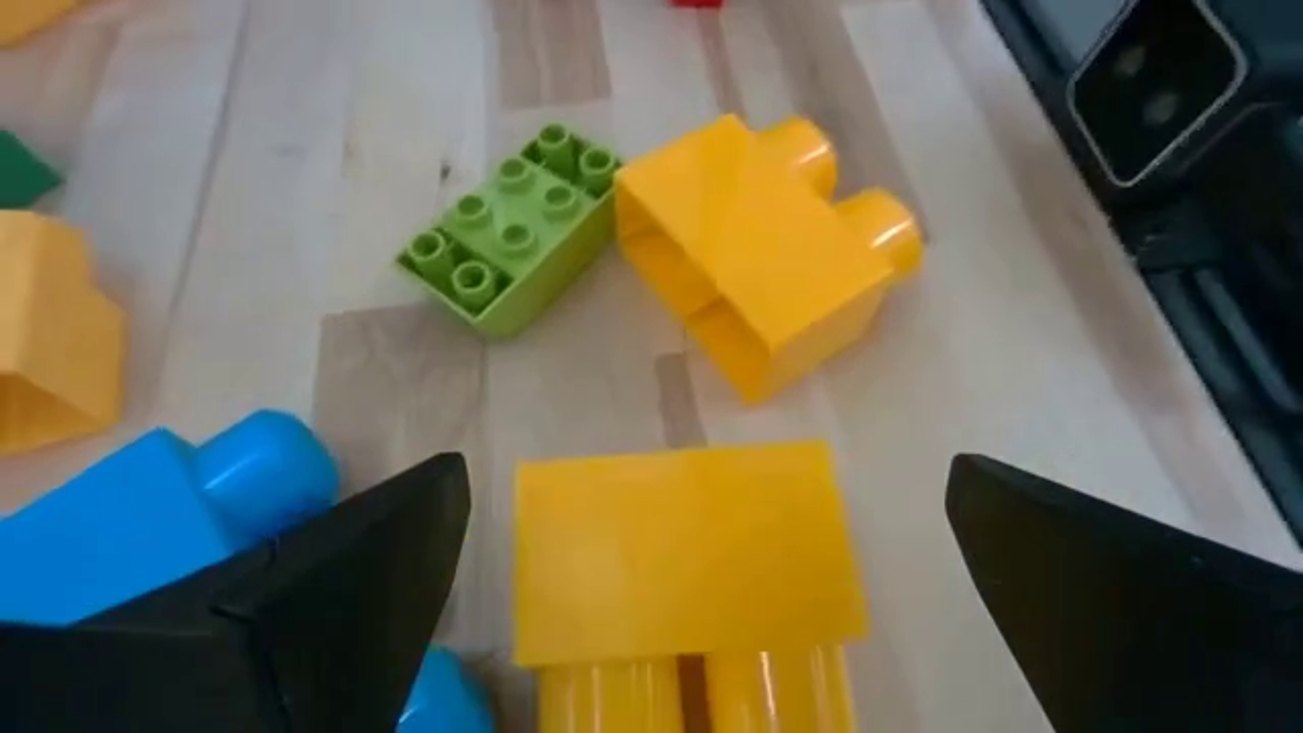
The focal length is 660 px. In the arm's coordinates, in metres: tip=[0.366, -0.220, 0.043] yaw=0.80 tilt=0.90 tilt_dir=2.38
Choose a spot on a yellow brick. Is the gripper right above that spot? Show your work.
Yellow brick: at (683, 550)
Where the gripper would land: (710, 527)
Offset right in the image ≈ -0.006 m
Offset up in the image ≈ -0.004 m
Image right, in the arm's axes = (cos(yaw), sin(yaw)) = (cos(0.80), sin(0.80)) = (0.697, 0.717)
Image up, in the arm's axes = (-sin(yaw), cos(yaw)) = (-0.717, 0.697)
Move = offset right × image right + offset up × image up = -0.006 × (0.697, 0.717) + (-0.004) × (-0.717, 0.697) = (-0.001, -0.007) m
New position = tip + move = (0.366, -0.220) + (-0.001, -0.007) = (0.365, -0.227) m
Length of the move = √((-0.001)² + (-0.007)²) = 0.007 m
Lined up (within 0.02 m)? 0.007 < 0.02, so yes
